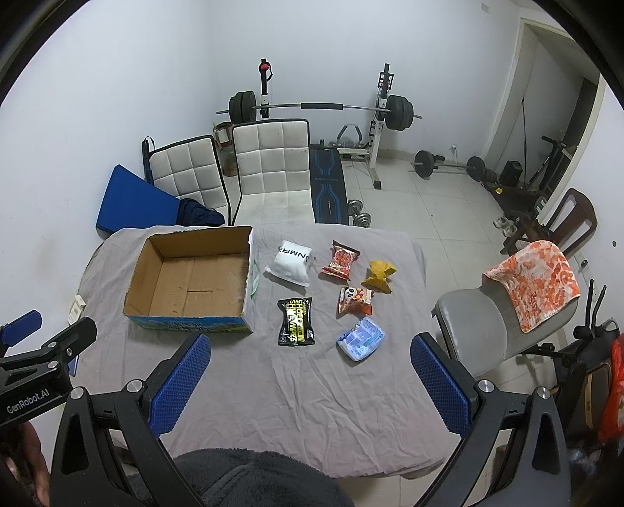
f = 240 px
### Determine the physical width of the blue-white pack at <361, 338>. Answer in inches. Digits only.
4

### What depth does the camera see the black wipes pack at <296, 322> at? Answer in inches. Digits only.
23

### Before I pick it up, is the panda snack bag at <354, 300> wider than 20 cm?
No.

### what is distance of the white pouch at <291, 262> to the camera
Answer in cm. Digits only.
62

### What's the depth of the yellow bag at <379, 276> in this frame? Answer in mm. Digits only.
606

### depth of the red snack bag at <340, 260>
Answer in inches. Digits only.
26

